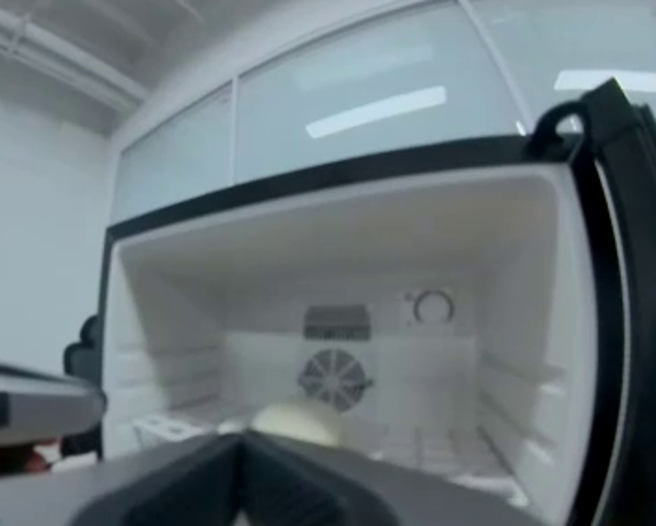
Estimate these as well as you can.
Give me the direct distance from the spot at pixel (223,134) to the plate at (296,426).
Close to 1.366 m.
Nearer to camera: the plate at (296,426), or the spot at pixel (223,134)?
The plate at (296,426), I think.
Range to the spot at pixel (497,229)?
About 0.210 m from the camera.
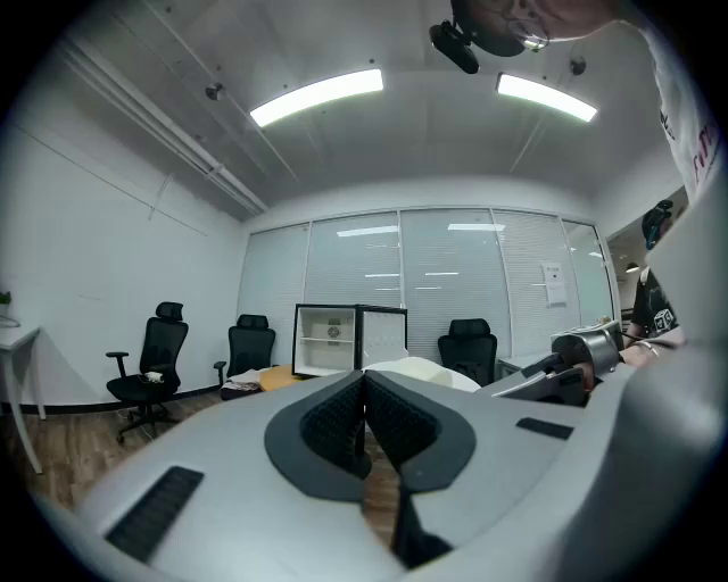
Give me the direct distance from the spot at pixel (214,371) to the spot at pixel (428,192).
Close to 3.498 m.
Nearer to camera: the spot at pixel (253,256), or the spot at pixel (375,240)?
The spot at pixel (375,240), I think.
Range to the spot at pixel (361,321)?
About 0.955 m from the camera.
